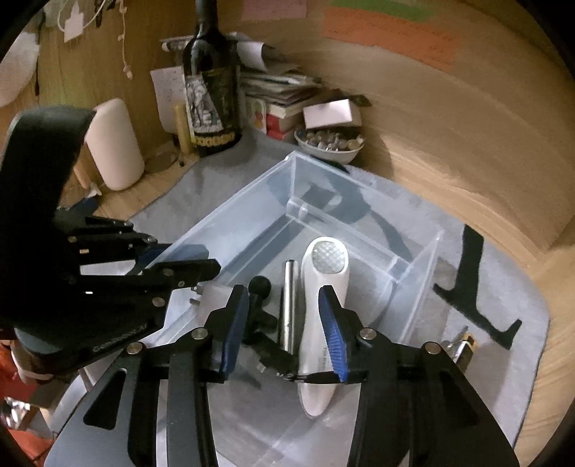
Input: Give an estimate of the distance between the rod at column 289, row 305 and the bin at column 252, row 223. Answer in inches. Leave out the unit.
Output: 3
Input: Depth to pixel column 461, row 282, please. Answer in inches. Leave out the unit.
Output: 7
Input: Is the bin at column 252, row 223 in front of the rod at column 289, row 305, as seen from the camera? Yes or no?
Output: no
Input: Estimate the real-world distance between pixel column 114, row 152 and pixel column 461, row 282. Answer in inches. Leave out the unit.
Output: 19
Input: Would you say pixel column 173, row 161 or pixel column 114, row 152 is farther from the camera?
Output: pixel column 173, row 161
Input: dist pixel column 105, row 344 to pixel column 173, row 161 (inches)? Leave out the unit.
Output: 13
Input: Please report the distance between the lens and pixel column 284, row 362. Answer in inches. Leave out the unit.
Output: 5
